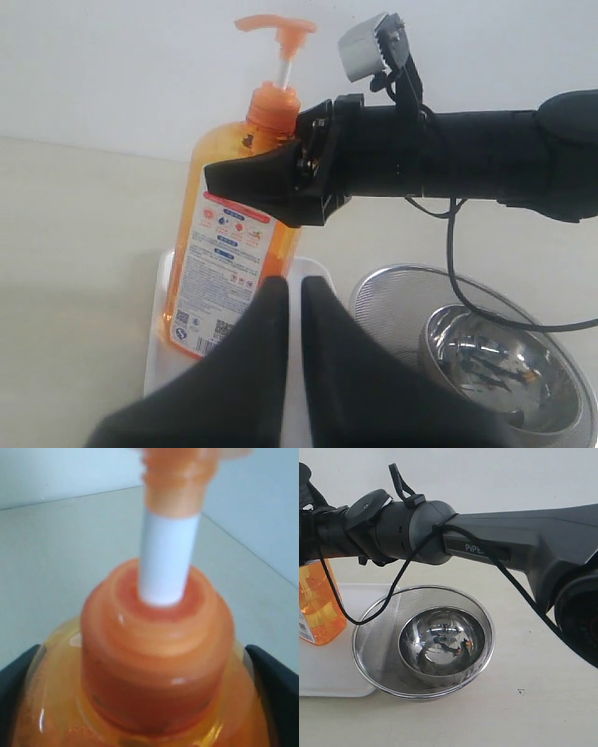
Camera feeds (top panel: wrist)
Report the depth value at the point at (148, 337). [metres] 0.413 m
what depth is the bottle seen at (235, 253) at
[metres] 0.332 m
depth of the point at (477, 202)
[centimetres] 87.2 cm
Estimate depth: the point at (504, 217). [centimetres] 84.5 cm
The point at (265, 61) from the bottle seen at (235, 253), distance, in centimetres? 38.0 cm
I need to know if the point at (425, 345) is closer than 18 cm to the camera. no
